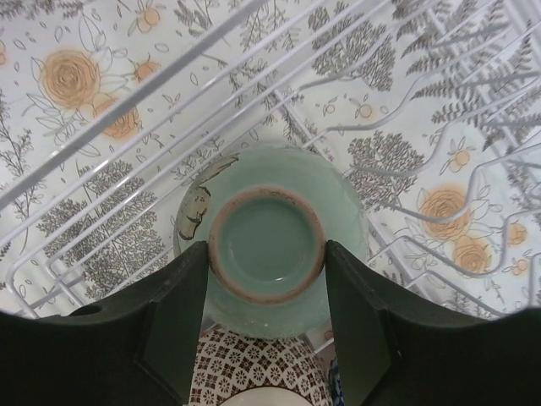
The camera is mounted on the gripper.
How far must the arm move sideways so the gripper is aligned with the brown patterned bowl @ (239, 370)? Left by 0.016m.
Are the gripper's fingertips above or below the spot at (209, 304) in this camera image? Above.
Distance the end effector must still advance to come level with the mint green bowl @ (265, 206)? Approx. 0.016m.
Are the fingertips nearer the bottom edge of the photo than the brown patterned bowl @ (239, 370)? No.
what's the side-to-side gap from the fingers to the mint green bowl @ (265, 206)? Left by 0.001m.
